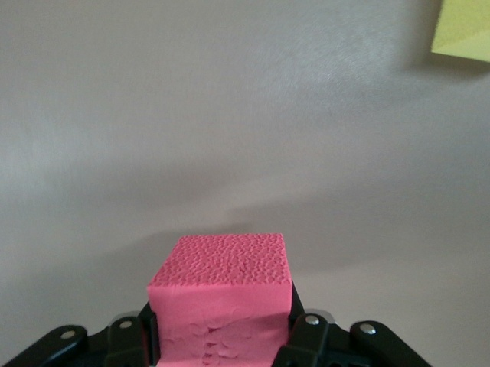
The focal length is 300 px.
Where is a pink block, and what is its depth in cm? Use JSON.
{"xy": [220, 292], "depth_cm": 11.3}
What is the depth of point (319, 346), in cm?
9.6
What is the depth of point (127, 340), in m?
0.102
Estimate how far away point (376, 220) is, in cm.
24.2
